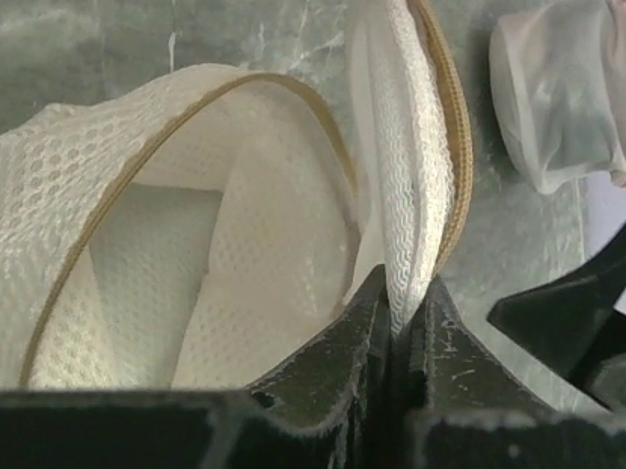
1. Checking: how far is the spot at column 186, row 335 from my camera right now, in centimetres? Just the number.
27.9
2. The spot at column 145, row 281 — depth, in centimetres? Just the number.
27.0
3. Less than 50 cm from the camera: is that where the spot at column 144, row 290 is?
Yes.
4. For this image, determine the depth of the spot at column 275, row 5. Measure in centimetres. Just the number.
34.3
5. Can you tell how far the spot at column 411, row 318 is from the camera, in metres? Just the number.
0.111
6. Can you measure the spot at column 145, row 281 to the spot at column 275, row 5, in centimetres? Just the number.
16.2
